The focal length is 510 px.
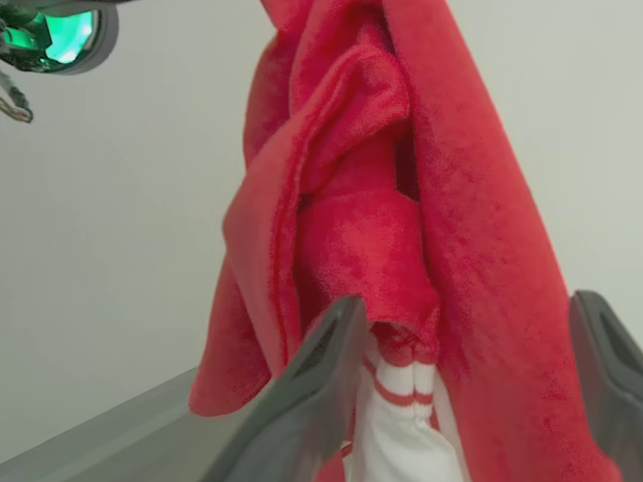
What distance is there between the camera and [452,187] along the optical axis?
129 millimetres

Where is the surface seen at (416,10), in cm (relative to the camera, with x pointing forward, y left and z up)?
(12.6, -2.2, 5.2)

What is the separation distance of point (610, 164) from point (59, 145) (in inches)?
27.37

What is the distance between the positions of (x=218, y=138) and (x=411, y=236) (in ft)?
2.448

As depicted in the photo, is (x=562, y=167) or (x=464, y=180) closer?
(x=464, y=180)

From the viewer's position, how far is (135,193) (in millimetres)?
788

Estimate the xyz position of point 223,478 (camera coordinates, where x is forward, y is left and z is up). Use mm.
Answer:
(71, 14, -32)

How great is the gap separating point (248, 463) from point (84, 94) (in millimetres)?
729

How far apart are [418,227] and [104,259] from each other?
710 mm

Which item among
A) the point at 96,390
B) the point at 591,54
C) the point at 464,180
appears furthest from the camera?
the point at 96,390

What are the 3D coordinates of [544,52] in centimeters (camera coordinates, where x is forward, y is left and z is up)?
(72.3, -31.2, 26.7)

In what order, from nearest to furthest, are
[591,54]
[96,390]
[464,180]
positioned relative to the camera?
[464,180] < [591,54] < [96,390]

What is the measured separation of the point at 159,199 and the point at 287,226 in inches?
28.01

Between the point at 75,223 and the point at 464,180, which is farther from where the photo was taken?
the point at 75,223

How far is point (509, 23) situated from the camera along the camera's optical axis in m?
0.762

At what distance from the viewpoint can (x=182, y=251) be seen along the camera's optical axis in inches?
33.45

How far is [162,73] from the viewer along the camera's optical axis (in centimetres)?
78.0

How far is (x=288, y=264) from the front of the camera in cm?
13.7

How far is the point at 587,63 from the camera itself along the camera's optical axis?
673 millimetres

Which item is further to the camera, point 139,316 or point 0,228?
point 139,316

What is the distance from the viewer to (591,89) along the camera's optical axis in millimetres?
674

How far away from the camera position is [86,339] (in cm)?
78.4

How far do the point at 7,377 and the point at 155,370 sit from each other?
0.191m
